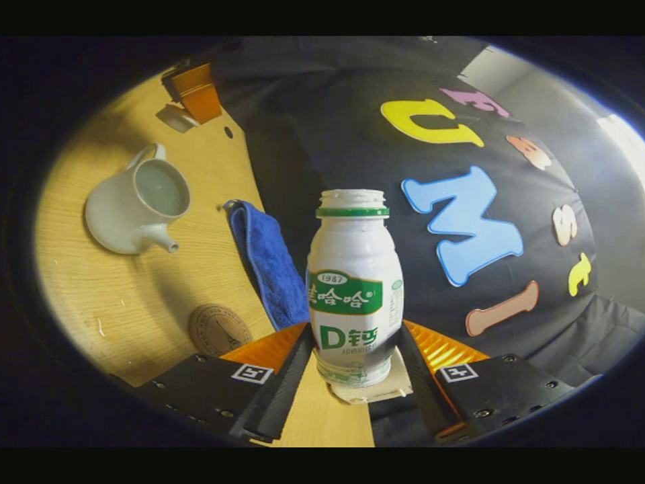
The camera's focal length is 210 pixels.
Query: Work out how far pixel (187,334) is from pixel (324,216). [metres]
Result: 0.163 m
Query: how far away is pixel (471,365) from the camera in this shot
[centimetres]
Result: 5.5 cm
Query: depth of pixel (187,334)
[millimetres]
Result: 128 mm
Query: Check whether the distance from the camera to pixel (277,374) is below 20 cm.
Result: Yes
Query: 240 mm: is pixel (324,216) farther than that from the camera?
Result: No
